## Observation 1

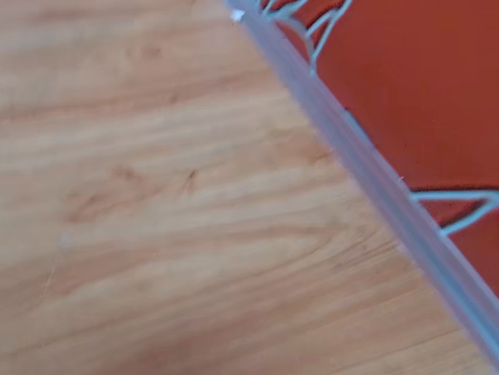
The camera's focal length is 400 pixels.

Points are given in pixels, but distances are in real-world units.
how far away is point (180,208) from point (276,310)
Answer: Approximately 0.077 meters.
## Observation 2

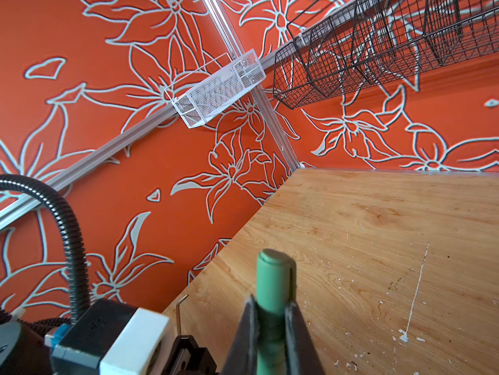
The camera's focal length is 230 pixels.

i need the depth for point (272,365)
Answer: That's 0.088 meters.
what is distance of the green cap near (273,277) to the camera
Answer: About 0.084 meters from the camera.
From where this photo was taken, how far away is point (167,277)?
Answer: Roughly 0.757 meters from the viewpoint.
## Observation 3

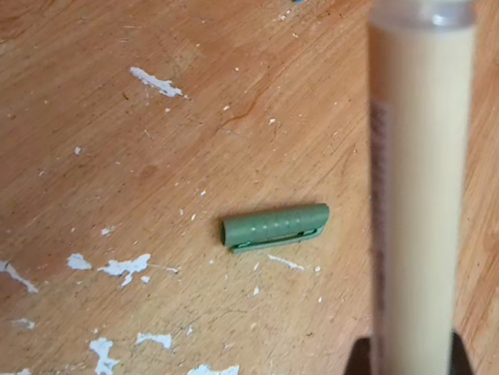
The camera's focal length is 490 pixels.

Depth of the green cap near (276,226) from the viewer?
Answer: I'd estimate 0.276 meters.
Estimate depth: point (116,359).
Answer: Its depth is about 0.258 meters.
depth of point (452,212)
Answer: Close to 0.055 meters.
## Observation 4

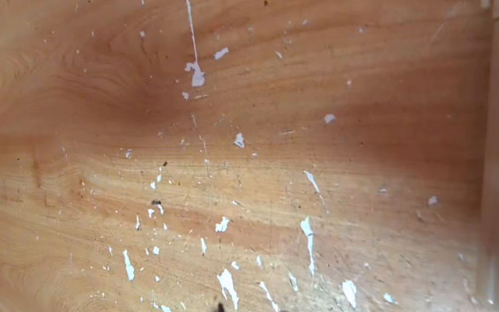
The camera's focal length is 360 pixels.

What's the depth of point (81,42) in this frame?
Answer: Estimated at 0.274 meters.
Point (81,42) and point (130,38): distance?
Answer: roughly 0.068 meters
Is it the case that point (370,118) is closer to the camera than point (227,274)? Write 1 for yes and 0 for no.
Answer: 1
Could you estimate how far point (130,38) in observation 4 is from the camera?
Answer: Point (130,38) in observation 4 sits about 0.231 meters away.
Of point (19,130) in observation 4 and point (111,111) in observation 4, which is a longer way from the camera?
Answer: Point (19,130) in observation 4 sits farther back.
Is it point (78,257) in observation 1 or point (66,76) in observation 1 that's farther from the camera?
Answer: Point (66,76) in observation 1 sits farther back.
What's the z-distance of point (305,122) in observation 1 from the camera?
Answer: Point (305,122) in observation 1 sits about 0.312 meters away.
